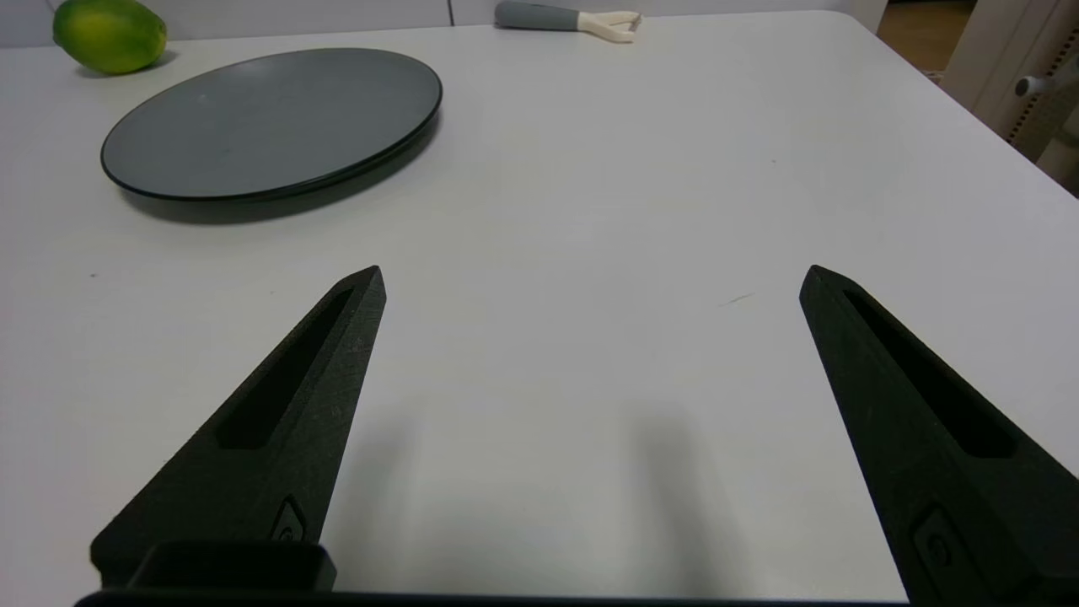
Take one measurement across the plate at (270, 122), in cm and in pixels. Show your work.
True size ≈ 21.5 cm
Edges: (100, 155), (440, 98)
Size in the image = √((440 − 100)² + (155 − 98)²) = 345 px
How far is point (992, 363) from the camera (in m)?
0.219
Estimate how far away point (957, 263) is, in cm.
26.6
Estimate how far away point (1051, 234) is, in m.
0.280
